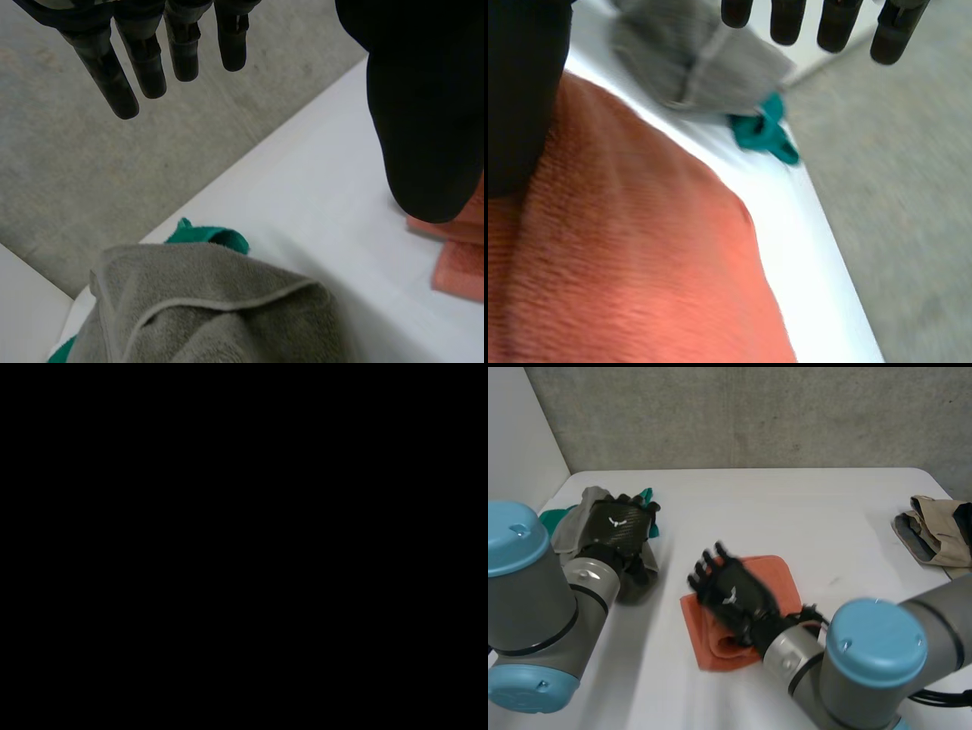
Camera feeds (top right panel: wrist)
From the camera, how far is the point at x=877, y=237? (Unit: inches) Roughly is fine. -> 27
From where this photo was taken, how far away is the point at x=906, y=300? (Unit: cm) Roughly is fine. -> 63
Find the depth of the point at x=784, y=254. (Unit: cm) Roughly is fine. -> 45
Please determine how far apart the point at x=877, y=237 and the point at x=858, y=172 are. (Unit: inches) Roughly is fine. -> 6
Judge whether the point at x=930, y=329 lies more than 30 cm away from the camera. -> yes
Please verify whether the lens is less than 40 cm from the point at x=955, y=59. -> no
